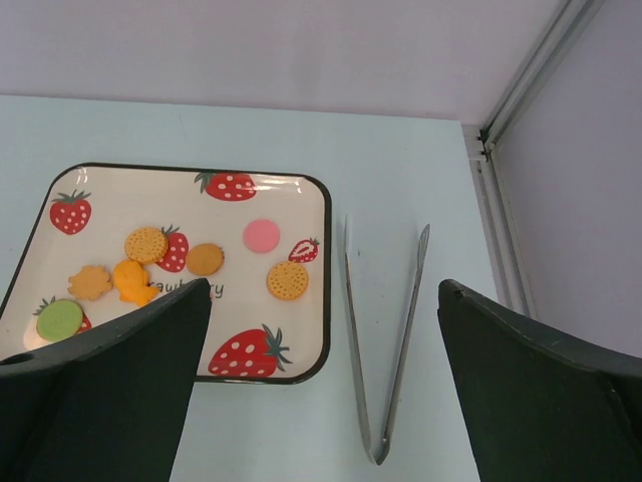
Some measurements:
Q1. Working leftmost-first in the camera view, which should be grasped before the other, the green disc at 61,318 or the pink disc at 262,235?
A1. the green disc

Q2. If the green disc at 61,318 tows the dotted yellow cookie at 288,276 behind it, which way is the pair heading in the image, left or right?
A2. left

